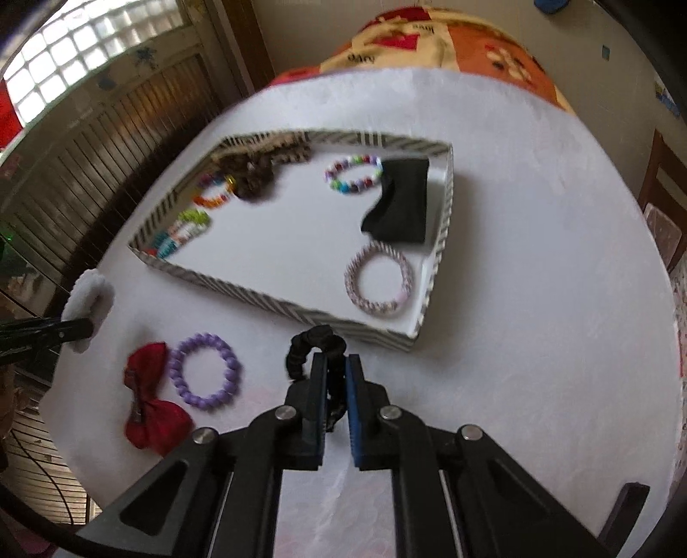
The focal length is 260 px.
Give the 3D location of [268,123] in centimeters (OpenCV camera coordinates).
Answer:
(-11.1, -29.5, 38.0)

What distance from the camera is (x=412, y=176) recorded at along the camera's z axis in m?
0.213

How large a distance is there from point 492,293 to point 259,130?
43.2 cm

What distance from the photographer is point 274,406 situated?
173 millimetres

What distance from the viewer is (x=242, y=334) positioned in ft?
0.671

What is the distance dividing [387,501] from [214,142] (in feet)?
1.864

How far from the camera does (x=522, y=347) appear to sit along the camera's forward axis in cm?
16.0

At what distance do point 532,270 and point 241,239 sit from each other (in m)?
0.285

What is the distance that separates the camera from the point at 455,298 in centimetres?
18.9

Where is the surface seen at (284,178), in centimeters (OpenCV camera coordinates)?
(-5.8, -14.1, 29.6)

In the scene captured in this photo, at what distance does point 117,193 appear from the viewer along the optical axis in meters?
0.383

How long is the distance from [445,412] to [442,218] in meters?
0.155

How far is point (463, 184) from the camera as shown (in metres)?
0.248

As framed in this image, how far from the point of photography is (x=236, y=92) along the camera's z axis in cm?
58.5

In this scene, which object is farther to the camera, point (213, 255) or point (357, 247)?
point (213, 255)

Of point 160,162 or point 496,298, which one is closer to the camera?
point 496,298

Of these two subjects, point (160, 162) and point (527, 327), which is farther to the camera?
point (160, 162)
